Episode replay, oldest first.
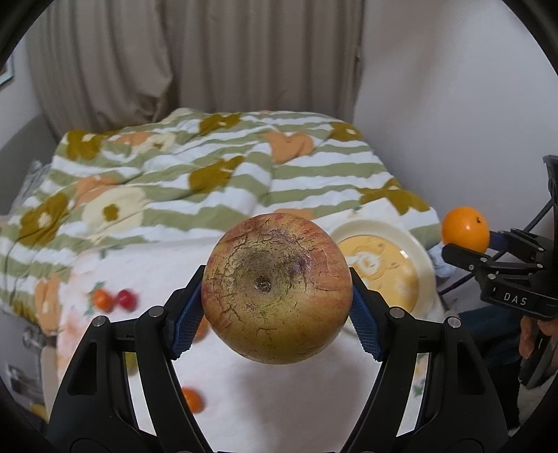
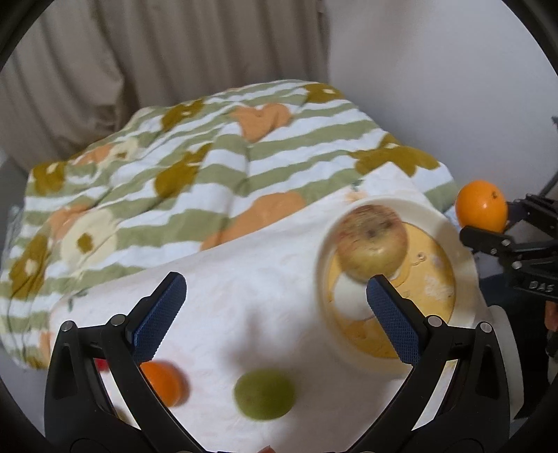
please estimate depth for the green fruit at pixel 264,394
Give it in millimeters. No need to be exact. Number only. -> 119
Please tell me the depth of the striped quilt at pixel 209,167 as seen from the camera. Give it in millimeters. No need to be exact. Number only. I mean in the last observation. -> 516
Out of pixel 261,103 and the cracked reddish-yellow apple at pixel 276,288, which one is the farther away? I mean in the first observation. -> pixel 261,103
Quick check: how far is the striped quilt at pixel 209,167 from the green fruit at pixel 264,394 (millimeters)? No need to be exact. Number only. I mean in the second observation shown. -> 497
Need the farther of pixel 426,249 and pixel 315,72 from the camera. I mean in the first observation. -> pixel 315,72
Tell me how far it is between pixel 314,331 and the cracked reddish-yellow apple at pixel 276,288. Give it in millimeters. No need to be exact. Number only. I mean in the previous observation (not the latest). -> 23
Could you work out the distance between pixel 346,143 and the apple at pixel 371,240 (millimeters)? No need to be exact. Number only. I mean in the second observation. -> 530
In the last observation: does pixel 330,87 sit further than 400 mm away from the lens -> Yes
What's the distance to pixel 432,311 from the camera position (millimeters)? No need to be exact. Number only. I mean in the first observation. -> 243
